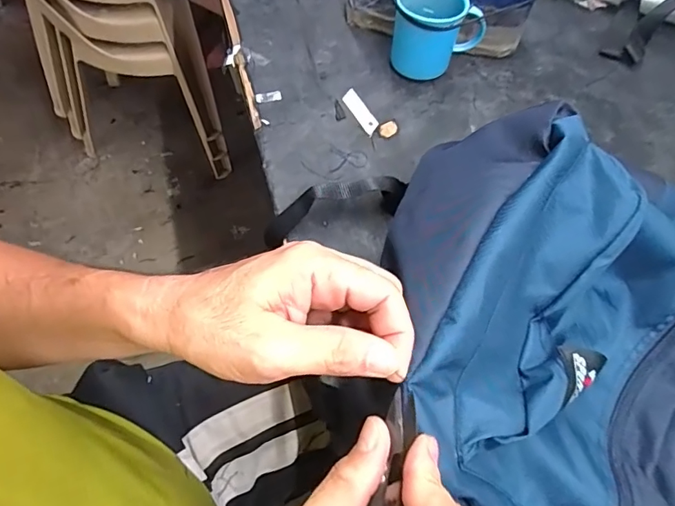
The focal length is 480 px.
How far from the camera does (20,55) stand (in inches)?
63.63

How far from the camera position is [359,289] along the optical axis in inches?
9.87

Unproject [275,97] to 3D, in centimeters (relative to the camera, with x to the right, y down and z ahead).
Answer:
(-6.9, -17.4, 53.3)

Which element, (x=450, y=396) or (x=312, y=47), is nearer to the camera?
(x=450, y=396)

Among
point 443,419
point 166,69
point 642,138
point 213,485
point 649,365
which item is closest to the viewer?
point 443,419

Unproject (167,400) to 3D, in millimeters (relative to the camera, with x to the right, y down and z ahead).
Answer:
(-167, 145, 472)

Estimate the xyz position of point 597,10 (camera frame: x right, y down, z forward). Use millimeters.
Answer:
(341, -319, 640)

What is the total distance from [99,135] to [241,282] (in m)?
1.479

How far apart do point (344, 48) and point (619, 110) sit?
33.3cm

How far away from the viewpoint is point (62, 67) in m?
1.120

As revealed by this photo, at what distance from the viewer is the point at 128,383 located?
1.542 feet

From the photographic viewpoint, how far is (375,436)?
0.241m

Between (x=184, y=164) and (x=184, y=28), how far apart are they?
0.525m

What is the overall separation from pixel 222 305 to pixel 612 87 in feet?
1.873

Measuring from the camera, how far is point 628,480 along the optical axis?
0.332 metres

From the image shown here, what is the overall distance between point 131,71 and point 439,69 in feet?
2.704

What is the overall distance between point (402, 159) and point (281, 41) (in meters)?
0.205

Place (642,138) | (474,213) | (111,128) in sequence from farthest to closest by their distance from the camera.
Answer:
(111,128)
(642,138)
(474,213)

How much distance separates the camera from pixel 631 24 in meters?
0.614

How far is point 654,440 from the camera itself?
353 mm

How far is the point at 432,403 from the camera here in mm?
265

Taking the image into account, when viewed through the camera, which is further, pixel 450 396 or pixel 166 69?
pixel 166 69

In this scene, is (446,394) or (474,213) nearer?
(446,394)
